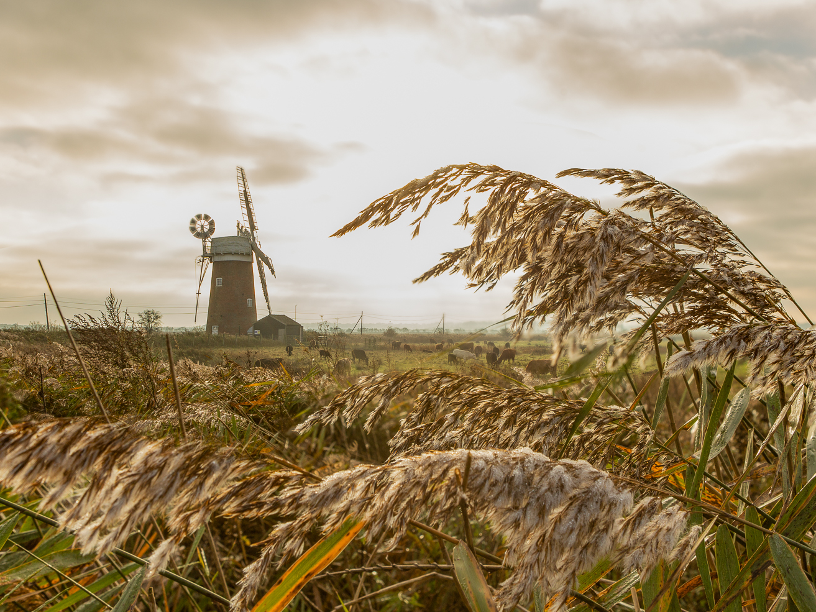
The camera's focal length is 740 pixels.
Measure the width of the dried seed head near (492, 493) from the image. No need to be exact. Reply in plain English.
=> That'd be about 74 mm.
Estimate the distance between the camera and the dried seed head near (492, 493). No need to be exact. Reply in plain English.
=> Around 360 mm.
